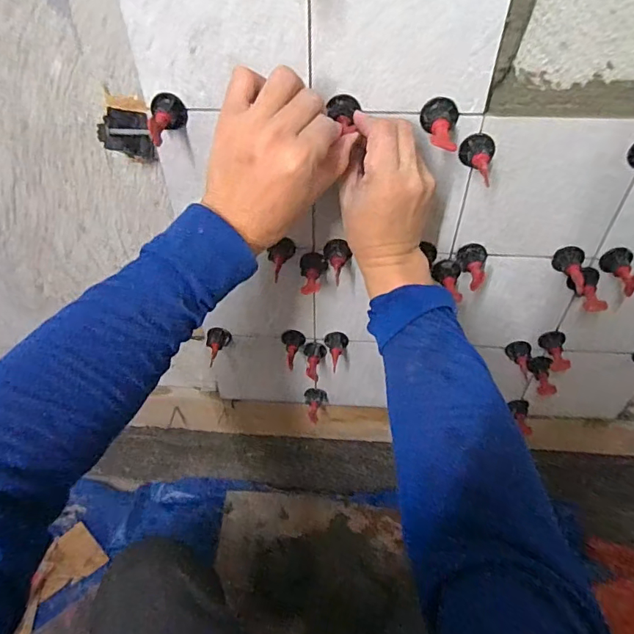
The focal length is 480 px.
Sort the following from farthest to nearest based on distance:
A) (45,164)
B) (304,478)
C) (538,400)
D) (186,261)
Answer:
(304,478), (538,400), (45,164), (186,261)

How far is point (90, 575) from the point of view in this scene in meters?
0.928

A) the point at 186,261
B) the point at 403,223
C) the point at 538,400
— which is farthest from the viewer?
the point at 538,400

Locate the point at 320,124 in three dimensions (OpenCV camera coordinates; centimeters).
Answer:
(0.2, -14.1, 35.0)

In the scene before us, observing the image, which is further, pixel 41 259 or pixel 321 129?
pixel 41 259

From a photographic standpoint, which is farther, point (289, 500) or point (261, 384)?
point (289, 500)

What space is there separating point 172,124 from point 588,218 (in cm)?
41.6

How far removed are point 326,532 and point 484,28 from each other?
0.847 m

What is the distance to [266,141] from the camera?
33.0 centimetres

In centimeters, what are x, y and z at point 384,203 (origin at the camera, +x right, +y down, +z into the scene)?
(5.3, -8.9, 37.7)

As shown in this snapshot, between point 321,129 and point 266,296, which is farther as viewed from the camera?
point 266,296

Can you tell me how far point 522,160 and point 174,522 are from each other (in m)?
0.949

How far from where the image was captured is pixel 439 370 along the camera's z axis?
375 mm

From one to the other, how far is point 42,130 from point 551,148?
49.2 centimetres

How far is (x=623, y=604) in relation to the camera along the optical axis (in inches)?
33.62

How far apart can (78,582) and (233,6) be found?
3.318 feet

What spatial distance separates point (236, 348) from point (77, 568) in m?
0.629

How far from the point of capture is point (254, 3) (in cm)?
36.7

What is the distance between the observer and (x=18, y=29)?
0.414m

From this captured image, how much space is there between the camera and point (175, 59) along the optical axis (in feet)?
1.318

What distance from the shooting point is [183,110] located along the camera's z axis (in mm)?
430

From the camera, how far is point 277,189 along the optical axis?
0.337 meters

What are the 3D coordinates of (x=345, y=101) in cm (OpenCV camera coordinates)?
(2.5, -18.6, 41.5)
